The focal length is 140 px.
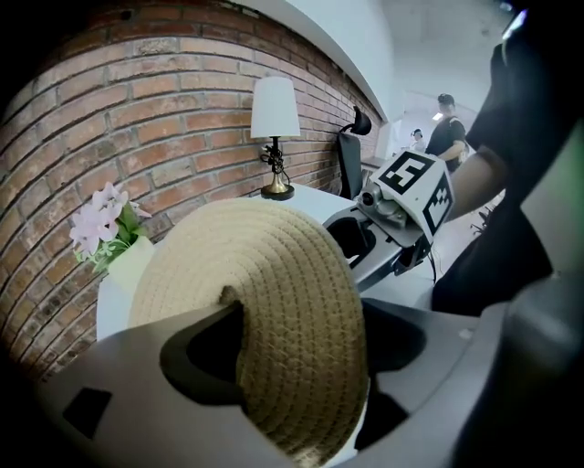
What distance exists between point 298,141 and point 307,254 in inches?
27.50

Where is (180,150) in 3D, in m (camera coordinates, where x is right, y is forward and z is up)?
(-0.297, 0.269, 0.219)

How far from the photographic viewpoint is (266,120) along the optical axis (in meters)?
0.317

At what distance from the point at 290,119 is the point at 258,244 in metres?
0.428

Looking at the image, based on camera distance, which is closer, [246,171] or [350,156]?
[246,171]

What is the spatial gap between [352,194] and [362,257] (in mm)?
841

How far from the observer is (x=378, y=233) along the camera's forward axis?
5.64 inches

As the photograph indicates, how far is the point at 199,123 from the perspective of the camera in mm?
272

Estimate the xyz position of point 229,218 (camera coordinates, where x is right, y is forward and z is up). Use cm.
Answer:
(-4.0, 8.2, 1.0)

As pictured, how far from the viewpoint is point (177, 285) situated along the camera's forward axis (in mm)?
72

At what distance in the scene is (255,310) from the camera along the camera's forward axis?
0.245 ft

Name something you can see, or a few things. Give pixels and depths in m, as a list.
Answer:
- woven lid (264, 275): 0.078 m

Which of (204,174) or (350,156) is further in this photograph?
(350,156)

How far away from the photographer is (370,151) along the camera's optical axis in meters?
1.640

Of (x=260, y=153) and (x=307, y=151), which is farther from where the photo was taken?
(x=307, y=151)

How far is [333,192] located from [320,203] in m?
0.797

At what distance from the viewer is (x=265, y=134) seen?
33.6cm

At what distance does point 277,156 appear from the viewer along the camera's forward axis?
1.426 feet
